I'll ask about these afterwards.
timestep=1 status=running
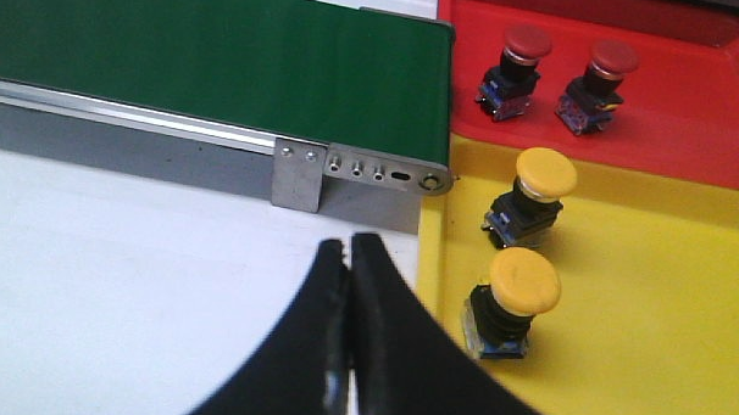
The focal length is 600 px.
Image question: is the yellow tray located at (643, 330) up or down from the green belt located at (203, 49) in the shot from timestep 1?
Down.
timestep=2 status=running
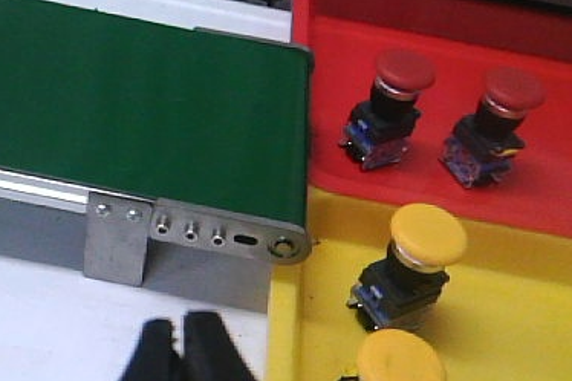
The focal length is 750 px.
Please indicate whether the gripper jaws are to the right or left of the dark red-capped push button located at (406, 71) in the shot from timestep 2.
Left.
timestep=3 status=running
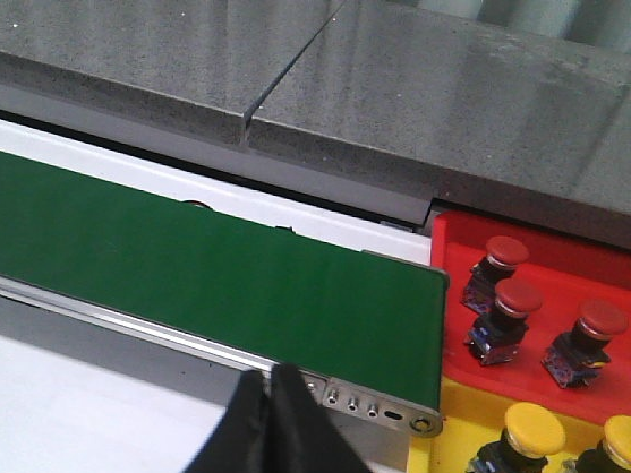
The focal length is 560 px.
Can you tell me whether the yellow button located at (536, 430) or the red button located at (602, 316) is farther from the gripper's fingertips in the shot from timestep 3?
The red button.
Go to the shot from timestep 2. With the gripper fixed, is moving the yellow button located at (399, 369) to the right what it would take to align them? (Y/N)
N.
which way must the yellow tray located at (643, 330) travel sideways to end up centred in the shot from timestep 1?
Left.
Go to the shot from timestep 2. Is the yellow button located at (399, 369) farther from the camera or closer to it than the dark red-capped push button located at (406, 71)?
Closer.
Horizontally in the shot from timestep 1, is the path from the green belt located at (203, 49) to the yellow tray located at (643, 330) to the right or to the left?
Right.
